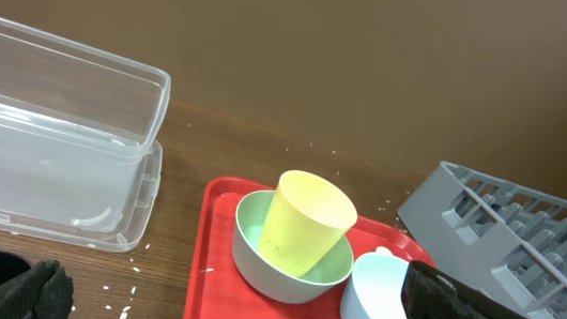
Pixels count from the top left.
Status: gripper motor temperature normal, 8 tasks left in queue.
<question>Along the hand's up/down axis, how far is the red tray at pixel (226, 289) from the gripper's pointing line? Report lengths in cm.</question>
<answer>16.6 down</answer>
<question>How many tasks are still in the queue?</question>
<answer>8 tasks</answer>
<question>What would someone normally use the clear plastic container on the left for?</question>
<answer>It is normally used for storing or holding things.</answer>
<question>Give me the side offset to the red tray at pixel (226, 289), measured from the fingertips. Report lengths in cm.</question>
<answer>0.8 left</answer>
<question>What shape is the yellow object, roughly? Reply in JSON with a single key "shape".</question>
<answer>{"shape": "cylindrical"}</answer>
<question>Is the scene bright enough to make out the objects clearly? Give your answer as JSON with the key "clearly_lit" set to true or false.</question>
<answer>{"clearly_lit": true}</answer>
